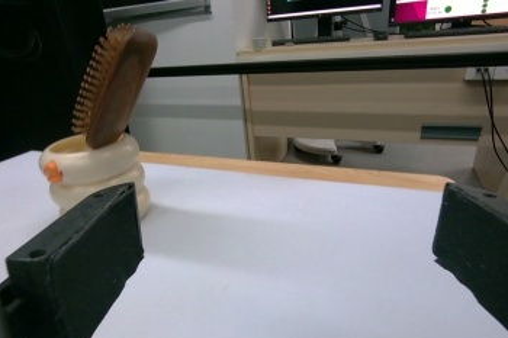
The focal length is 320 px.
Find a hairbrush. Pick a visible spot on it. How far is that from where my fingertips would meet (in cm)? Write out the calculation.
Where the fingertips would meet: at (282, 198), depth ≈ 11.2 cm
Hairbrush: at (124, 50), depth ≈ 27.5 cm
Forward = object depth − fingertip depth = 27.5 − 11.2 = 16.3 cm
Right of the fingertips ≈ -12.5 cm
Down from the fingertips ≈ -11.8 cm
Distance = √(forward² + right² + down²) = √(16.3² + (-12.5)² + (-11.8)²) = 23.7 cm
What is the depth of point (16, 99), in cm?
137.0
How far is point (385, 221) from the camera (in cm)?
34.4
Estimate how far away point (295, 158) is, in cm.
208.5
